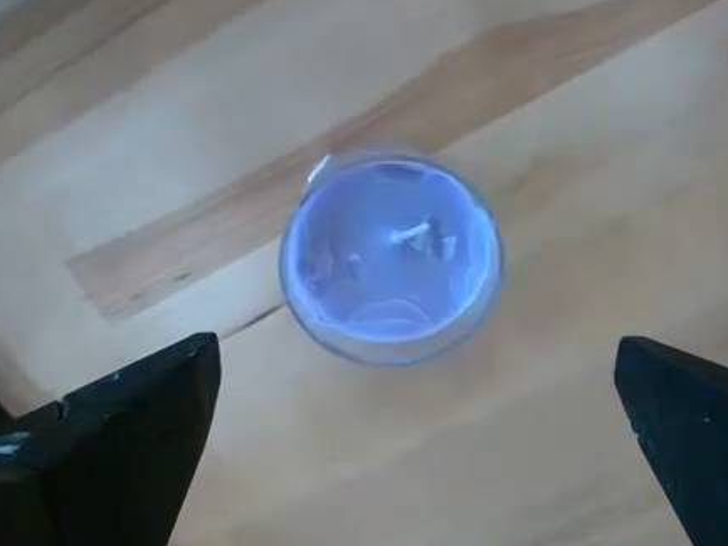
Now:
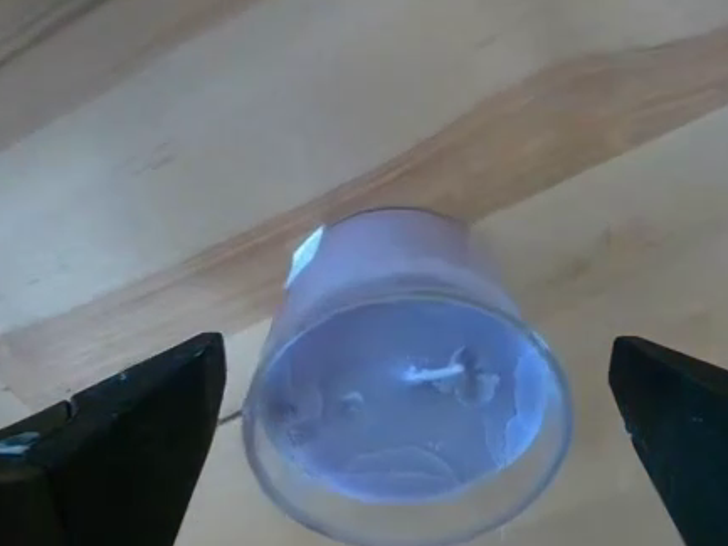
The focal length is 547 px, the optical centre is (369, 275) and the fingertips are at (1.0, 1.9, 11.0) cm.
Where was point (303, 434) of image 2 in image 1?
[319, 289]
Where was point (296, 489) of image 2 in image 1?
[321, 330]
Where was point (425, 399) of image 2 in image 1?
[406, 258]
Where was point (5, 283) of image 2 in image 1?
[95, 209]
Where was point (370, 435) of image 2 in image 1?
[367, 290]
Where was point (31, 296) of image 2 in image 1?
[113, 218]
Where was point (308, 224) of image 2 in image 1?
[318, 155]
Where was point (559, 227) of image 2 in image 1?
[502, 151]
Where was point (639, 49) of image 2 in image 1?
[548, 17]
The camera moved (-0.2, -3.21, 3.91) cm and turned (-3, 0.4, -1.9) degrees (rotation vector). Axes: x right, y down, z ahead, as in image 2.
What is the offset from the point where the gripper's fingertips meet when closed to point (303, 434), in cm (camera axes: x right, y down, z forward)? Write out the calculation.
In image 1: (319, 289)
Lens distortion: small
Corrected for the turn = (319, 289) rotated by (3, -0.4, 1.9) degrees = (315, 259)
Shift in y = 259 − 434 = -175 px
Pixels from centre = 259 − 275 = -16 px
Depth = (focal length × move down − pixels from centre × move ahead) ÷ shift = (547 × (-3.21) − (-16) × 3.91) ÷ (-175) = (-1755.87 − (-62.56)) ÷ (-175) = -1693.31 ÷ (-175) = 9.7 cm
Right of the camera = (x − centre x) × depth ÷ focal length = (303 − 369) × 9.7 ÷ 547 = -1.2 cm
Down from the camera = (y − centre y) × depth ÷ focal length = (434 − 275) × 9.7 ÷ 547 = 2.8 cm
Offset = (right, down, depth) − fingertips = (-1.2, 2.8, 9.7) − (1.0, 1.9, 11.0) = (-2.2, 0.9, -1.3) cm
Is that point where the fingertips would close? maybe
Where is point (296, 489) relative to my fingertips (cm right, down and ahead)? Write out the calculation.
In image 1: (321, 330)
Lens distortion: small
Corrected for the turn = (321, 330) rotated by (3, -0.4, 1.9) degrees = (316, 300)
Shift in y = 300 − 489 = -189 px
Pixels from centre = 300 − 275 = 25 px
Depth = (focal length × move down − pixels from centre × move ahead) ÷ shift = (547 × (-3.21) − 25 × 3.91) ÷ (-189) = (-1755.87 − 97.75) ÷ (-189) = -1853.62 ÷ (-189) = 9.8 cm
Right of the camera = (x − centre x) × depth ÷ focal length = (296 − 369) × 9.8 ÷ 547 = -1.3 cm
Down from the camera = (y − centre y) × depth ÷ focal length = (489 − 275) × 9.8 ÷ 547 = 3.8 cm
Offset = (right, down, depth) − fingertips = (-1.3, 3.8, 9.8) − (1.0, 1.9, 11.0) = (-2.3, 1.9, -1.2) cm
Is that point where the fingertips would close? maybe
